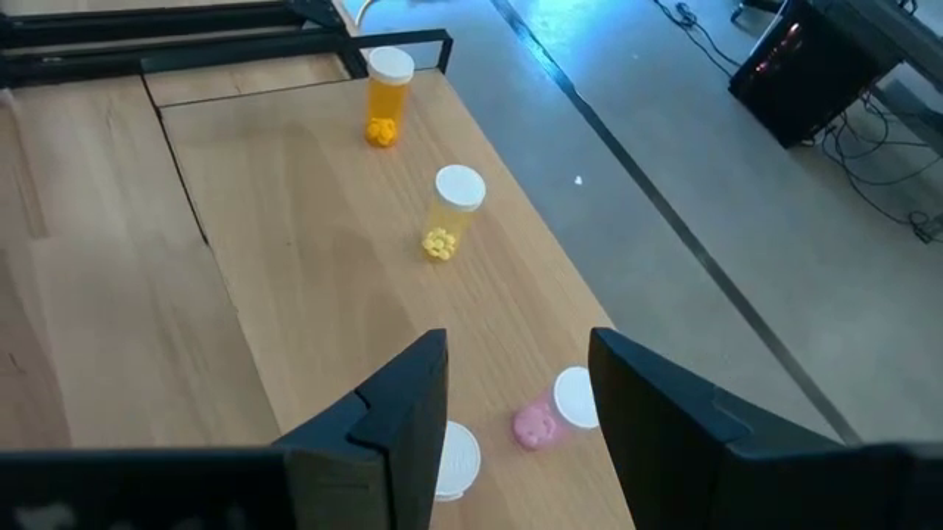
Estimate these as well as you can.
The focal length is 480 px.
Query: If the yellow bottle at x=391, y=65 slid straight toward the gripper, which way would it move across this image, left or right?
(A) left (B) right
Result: B
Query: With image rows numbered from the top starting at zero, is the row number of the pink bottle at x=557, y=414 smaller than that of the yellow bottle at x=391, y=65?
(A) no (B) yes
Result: A
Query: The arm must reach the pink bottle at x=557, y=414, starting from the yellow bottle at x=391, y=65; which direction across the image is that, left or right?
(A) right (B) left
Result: A
